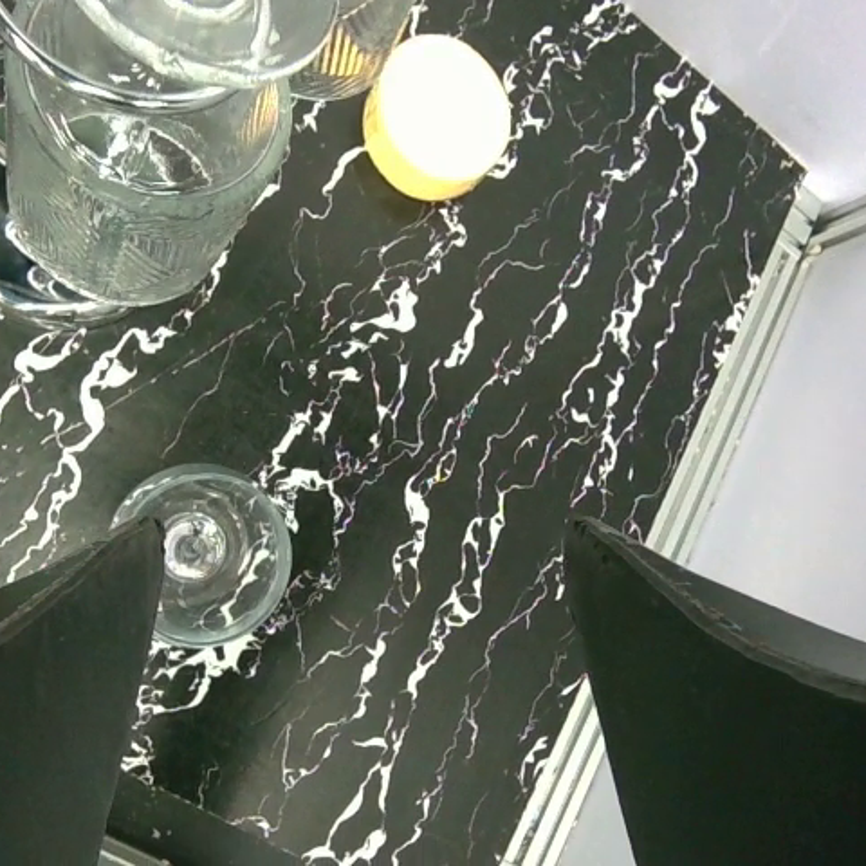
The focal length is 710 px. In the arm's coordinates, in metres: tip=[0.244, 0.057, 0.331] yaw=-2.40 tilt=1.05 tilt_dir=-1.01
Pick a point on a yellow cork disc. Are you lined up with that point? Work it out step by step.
Yellow cork disc: at (435, 118)
Spot straight below the gripper: (269, 541)
Offset right in the image ≈ 0.135 m
Offset up in the image ≈ 0.293 m
Image right, in the arm's axes = (cos(yaw), sin(yaw)) = (cos(-2.40), sin(-2.40)) = (-0.737, -0.675)
Image up, in the arm's axes = (-sin(yaw), cos(yaw)) = (0.675, -0.737)
Move = offset right × image right + offset up × image up = 0.135 × (-0.737, -0.675) + 0.293 × (0.675, -0.737) = (0.098, -0.307) m
Goal = tip + move = (0.244, 0.057) + (0.098, -0.307) = (0.342, -0.250) m
Distance to move = √(0.098² + (-0.307)²) = 0.322 m
Lined up (within 0.02 m)? 0.322 ≥ 0.02, so no
